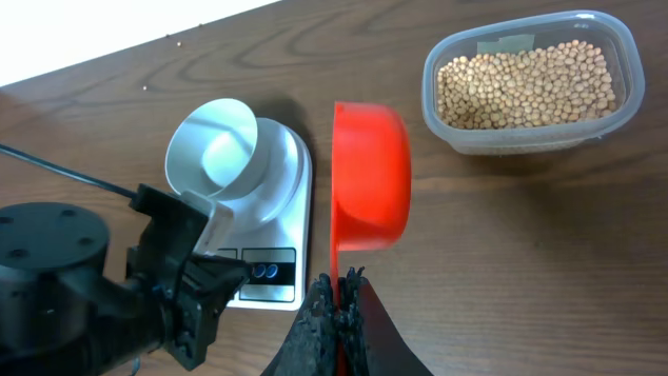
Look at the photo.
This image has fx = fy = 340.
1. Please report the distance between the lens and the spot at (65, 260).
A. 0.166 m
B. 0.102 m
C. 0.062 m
A
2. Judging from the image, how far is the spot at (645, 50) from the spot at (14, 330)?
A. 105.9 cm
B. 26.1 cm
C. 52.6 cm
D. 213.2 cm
C
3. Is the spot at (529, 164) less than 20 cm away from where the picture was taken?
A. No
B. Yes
A
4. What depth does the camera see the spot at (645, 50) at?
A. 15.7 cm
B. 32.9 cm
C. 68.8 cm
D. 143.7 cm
B
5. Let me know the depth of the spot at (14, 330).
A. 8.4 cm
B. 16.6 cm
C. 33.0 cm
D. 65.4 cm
B
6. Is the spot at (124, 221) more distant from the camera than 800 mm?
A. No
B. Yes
A
